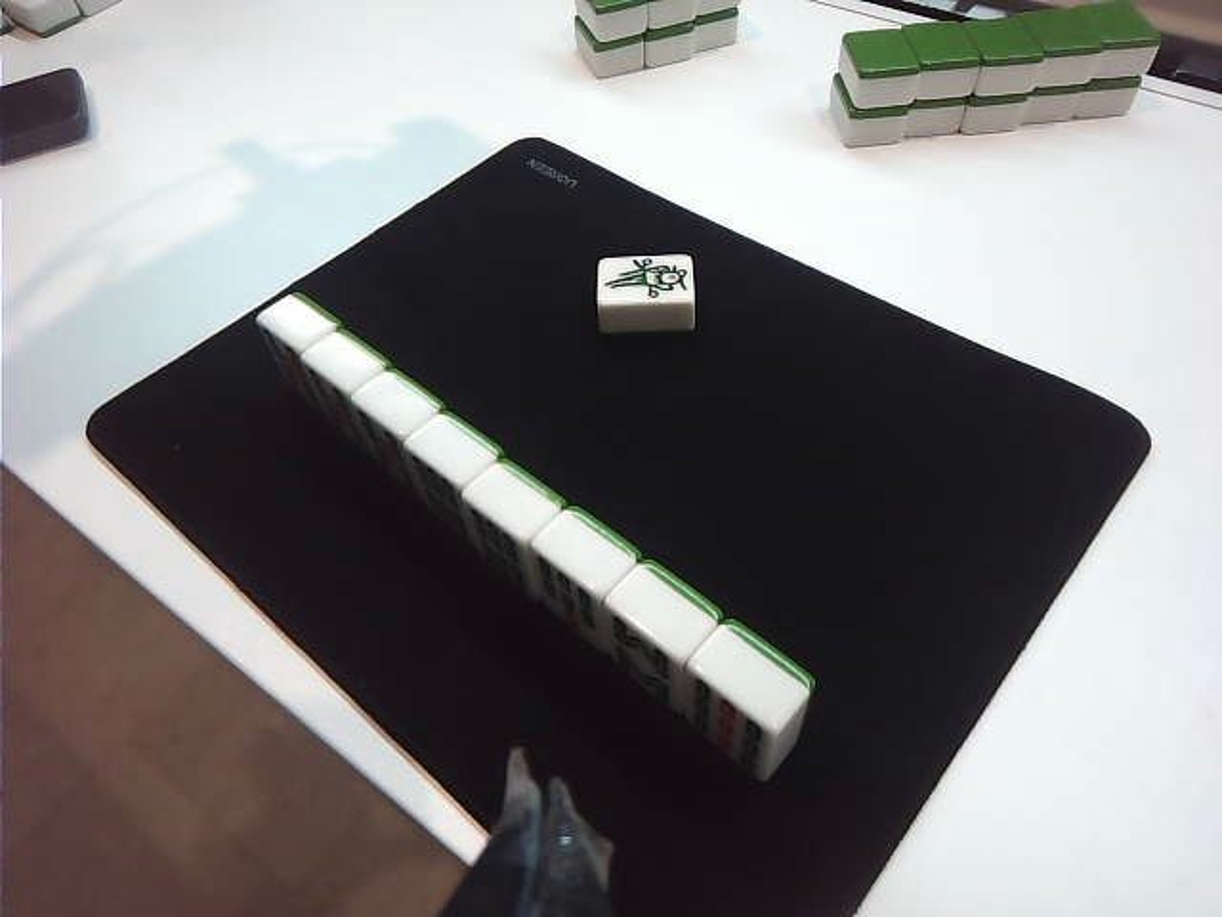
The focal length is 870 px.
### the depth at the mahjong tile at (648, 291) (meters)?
0.389 meters

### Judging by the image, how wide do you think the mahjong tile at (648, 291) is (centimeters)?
4.5 centimeters

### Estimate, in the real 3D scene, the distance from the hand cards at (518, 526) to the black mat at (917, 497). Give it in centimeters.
15.9 centimeters

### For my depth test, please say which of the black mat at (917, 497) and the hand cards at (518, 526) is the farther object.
The black mat

